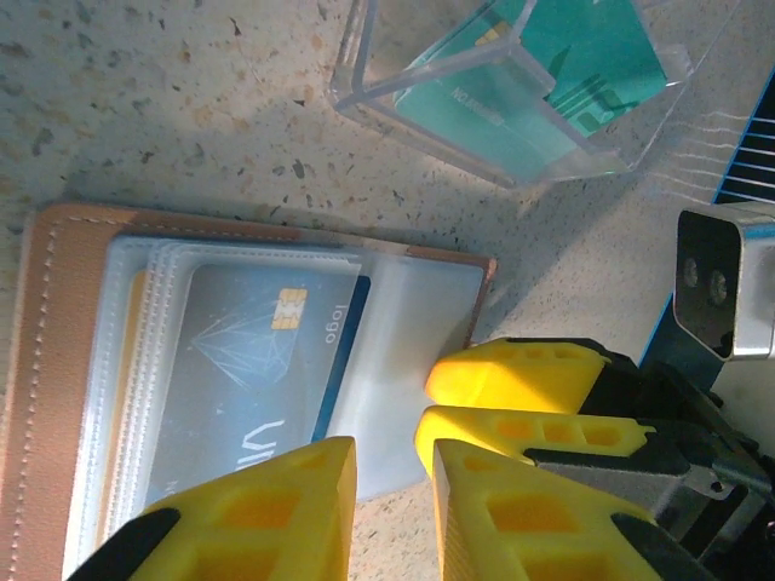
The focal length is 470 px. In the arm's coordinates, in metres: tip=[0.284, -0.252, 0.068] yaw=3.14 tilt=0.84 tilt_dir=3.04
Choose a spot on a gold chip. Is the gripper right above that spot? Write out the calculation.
Gold chip: pixel (290, 309)
Going straight down, the gripper lands at: (267, 366)
Offset right in the picture: about 0.009 m
Offset up in the picture: about 0.013 m
Picture right, in the arm's axes = (cos(yaw), sin(yaw)) = (cos(3.14), sin(3.14)) = (-1.000, 0.002)
Picture up, in the arm's axes = (-sin(yaw), cos(yaw)) = (-0.002, -1.000)
Move = offset right * picture right + offset up * picture up = 0.009 * (-1.000, 0.002) + 0.013 * (-0.002, -1.000) = (-0.009, -0.013) m
Goal = tip + move = (0.284, -0.252) + (-0.009, -0.013) = (0.275, -0.265) m
Distance to move = sqrt((-0.009)^2 + (-0.013)^2) = 0.016 m
Lined up (within 0.02 m)? 0.016 < 0.02, so yes
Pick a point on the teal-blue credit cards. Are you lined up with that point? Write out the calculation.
Teal-blue credit cards: pixel (569, 56)
Going straight down, the gripper lands at: (267, 366)
Offset right in the picture: about 0.091 m
Offset up in the picture: about 0.065 m
Picture right, in the arm's axes = (cos(yaw), sin(yaw)) = (cos(3.14), sin(3.14)) = (-1.000, 0.002)
Picture up, in the arm's axes = (-sin(yaw), cos(yaw)) = (-0.002, -1.000)
Move = offset right * picture right + offset up * picture up = 0.091 * (-1.000, 0.002) + 0.065 * (-0.002, -1.000) = (-0.091, -0.065) m
Goal = tip + move = (0.284, -0.252) + (-0.091, -0.065) = (0.193, -0.317) m
Distance to move = sqrt((-0.091)^2 + (-0.065)^2) = 0.112 m
Lined up (within 0.02 m)? 0.112 >= 0.02, so no
